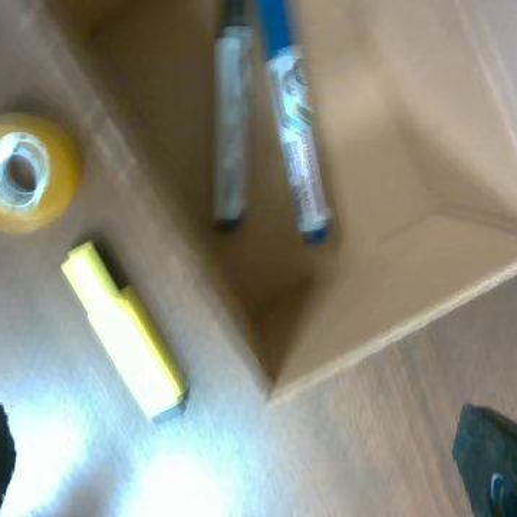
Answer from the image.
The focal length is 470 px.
Relative to the gripper, how far over to the left or right is the yellow highlighter seen at (x=119, y=320)?
Maybe 2.8 in to the left.

To get the tool pointing straight at the blue marker seen at (x=289, y=86), which way do I go and by how much?
About 1.1 in to the right and 2.0 in up.

What is the projected distance from the fingertips to the yellow highlighter seen at (x=119, y=320) along the approach direction?
The yellow highlighter seen at (x=119, y=320): 6.3 in.

Along the gripper's axis, how far is the blue marker seen at (x=289, y=86) ahead of the jaws?
Estimated 7.9 in.

